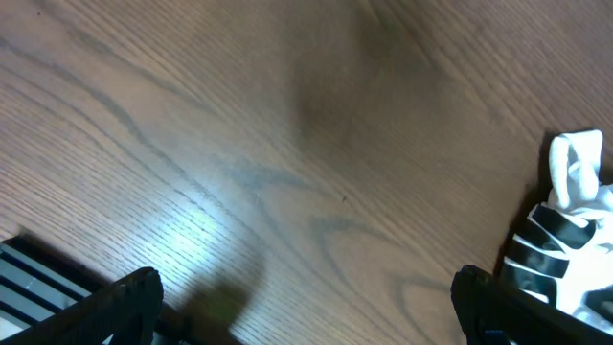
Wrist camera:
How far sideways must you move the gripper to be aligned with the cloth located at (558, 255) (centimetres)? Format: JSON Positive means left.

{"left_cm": -27.2}

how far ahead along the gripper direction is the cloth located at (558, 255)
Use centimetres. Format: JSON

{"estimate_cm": 19.1}

